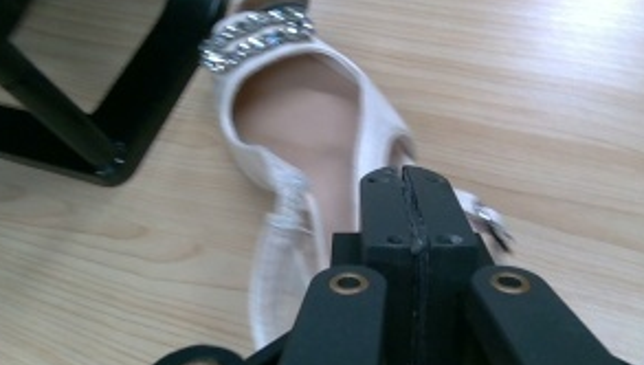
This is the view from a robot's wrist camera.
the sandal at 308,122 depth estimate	217 millimeters.
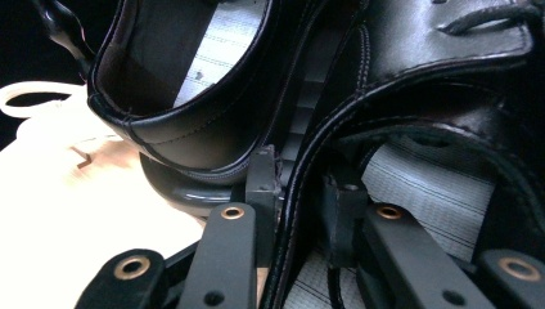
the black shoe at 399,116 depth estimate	71 millimeters.
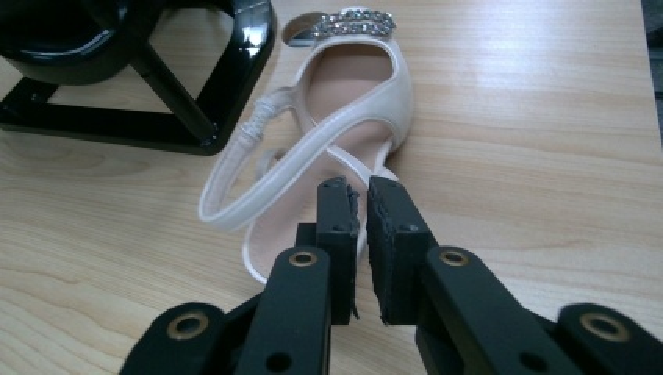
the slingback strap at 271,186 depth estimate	151 millimeters.
